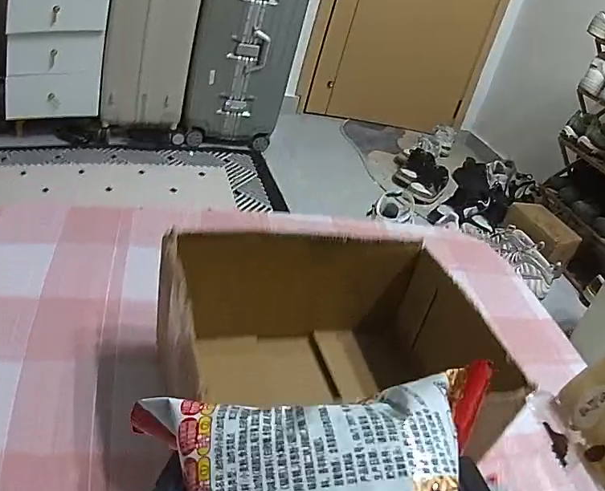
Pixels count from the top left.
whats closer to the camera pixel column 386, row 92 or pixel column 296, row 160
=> pixel column 296, row 160
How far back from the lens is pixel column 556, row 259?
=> approximately 160 centimeters
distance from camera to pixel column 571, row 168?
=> approximately 189 centimeters
